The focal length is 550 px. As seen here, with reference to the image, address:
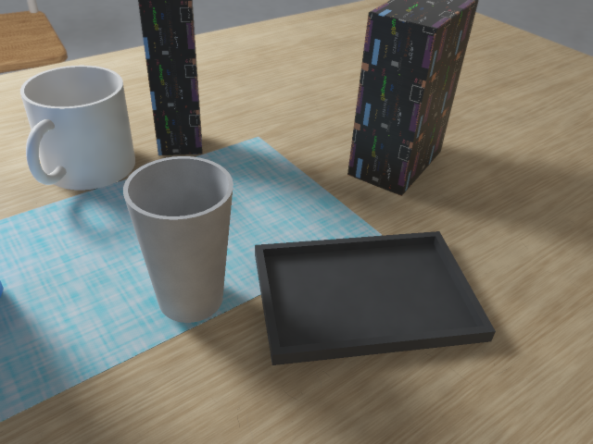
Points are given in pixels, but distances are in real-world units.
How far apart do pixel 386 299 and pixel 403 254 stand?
5.7cm

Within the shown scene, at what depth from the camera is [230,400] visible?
364mm

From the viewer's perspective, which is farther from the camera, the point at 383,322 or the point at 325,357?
the point at 383,322

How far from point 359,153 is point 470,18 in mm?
160

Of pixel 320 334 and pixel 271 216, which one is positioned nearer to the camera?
pixel 320 334

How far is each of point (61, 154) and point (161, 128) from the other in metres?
0.103

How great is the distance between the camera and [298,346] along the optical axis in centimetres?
38.6

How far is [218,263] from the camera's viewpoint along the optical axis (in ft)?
1.262

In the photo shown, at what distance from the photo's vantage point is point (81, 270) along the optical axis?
1.472 ft

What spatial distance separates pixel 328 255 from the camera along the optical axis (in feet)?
1.549

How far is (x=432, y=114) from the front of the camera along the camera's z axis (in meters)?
0.529

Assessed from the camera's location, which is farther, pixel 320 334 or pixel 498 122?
pixel 498 122

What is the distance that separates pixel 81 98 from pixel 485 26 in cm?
69.6

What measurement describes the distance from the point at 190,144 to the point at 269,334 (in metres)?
0.265

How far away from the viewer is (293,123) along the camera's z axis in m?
0.653

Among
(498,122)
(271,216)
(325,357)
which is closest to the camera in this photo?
(325,357)

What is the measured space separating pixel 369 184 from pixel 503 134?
207 millimetres

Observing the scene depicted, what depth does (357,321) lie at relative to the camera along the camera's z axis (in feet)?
1.369

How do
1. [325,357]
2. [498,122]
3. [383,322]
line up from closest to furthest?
[325,357]
[383,322]
[498,122]

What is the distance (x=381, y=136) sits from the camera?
1.726 ft

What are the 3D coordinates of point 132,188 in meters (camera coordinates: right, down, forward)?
(-0.109, -0.022, 0.367)

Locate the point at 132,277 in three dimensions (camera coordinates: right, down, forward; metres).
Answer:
(-0.132, 0.045, 0.446)

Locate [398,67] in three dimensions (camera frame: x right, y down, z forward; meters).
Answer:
(0.089, -0.135, 0.479)
